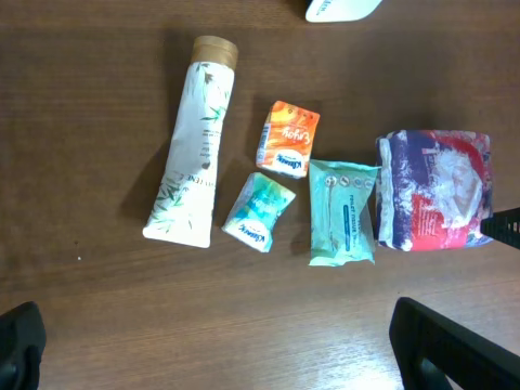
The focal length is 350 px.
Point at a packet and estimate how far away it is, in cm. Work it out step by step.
Pixel: (265, 198)
Endpoints: (244, 242), (274, 180)
Span in pixels = sqrt((274 - 244)^2 + (242 - 180)^2) = 69 px
Real span ≈ 7.2 cm
Depth = focal length * real span / span in pixels = 350 * 7.2 / 69 = 36.5 cm
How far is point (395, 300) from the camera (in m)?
0.435
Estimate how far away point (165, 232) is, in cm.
35.0
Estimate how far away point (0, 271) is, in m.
0.343
